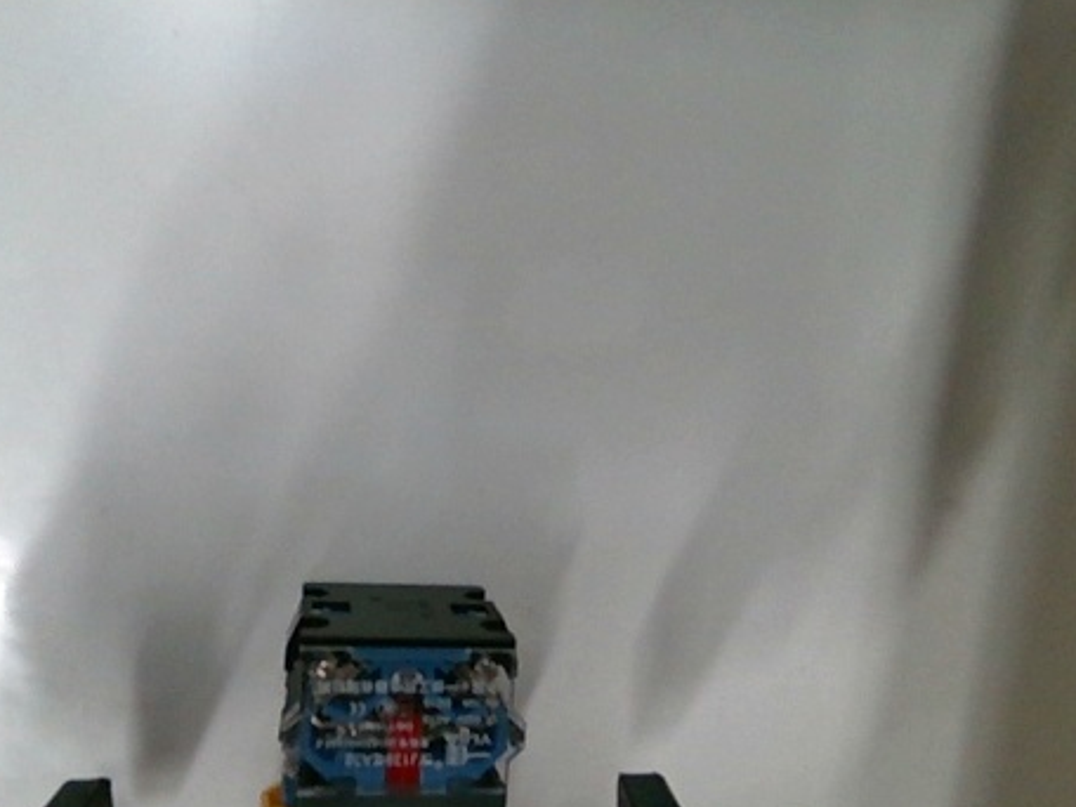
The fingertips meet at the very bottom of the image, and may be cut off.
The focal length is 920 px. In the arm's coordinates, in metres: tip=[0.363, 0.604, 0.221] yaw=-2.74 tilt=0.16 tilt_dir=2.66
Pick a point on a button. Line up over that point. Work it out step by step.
Button: pixel (392, 732)
Going straight down, the gripper lands at: (365, 796)
Gap right in the picture: about 0.005 m
Gap up in the picture: about 0.012 m
Picture right, in the arm's axes = (cos(yaw), sin(yaw)) = (cos(-2.74), sin(-2.74)) = (-0.920, -0.391)
Picture up, in the arm's axes = (-sin(yaw), cos(yaw)) = (0.391, -0.920)
Move = gap right * picture right + gap up * picture up = 0.005 * (-0.920, -0.391) + 0.012 * (0.391, -0.920) = (0.000, -0.013) m
Target = tip + move = (0.363, 0.604) + (0.000, -0.013) = (0.363, 0.591) m
Length of the move = sqrt(0.000^2 + (-0.013)^2) = 0.013 m
Lined up before moving (within 0.02 m)? 0.013 < 0.02, so yes
